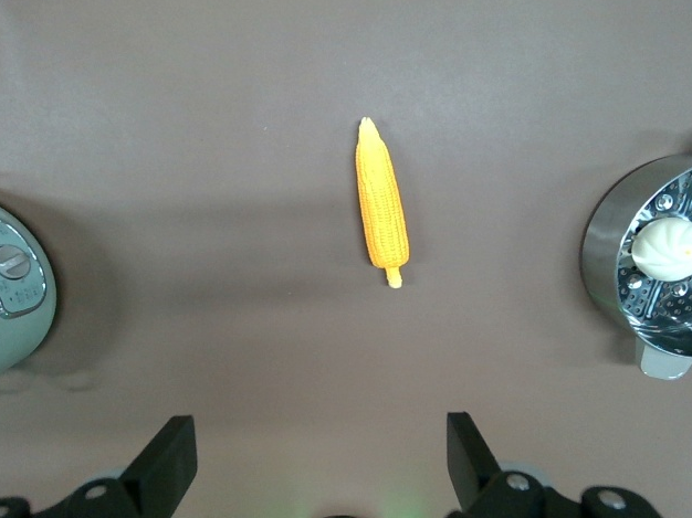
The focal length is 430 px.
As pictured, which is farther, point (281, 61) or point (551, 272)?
point (551, 272)

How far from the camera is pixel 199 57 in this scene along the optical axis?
504 mm

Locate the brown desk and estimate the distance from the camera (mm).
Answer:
(217,119), 521 mm

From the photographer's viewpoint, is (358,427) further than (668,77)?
Yes

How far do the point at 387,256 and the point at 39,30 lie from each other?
487 mm

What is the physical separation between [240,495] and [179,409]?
6.69 inches

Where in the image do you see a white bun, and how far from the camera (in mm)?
[667,247], 509 mm

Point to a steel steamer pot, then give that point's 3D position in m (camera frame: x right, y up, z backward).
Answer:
[610, 239], at (0.305, 0.023, -0.485)

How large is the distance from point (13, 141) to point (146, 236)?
19.6cm

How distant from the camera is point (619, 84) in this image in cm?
49.2

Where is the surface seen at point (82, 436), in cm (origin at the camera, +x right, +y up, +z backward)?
(-39.6, -26.8, -63.9)

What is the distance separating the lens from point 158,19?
1.627 ft

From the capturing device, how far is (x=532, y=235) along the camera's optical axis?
1.771 ft

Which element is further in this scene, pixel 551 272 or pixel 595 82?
pixel 551 272

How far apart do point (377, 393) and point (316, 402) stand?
0.088 m

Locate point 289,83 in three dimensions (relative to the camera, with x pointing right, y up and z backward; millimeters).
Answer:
(-67, 208, -507)

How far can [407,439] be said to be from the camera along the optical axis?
619mm

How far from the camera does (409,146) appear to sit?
1.705ft

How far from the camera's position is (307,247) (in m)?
0.555

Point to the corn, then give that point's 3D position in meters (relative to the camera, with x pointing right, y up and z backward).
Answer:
[381, 207], at (0.041, 0.060, -0.493)

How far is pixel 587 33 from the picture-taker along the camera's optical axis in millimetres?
481
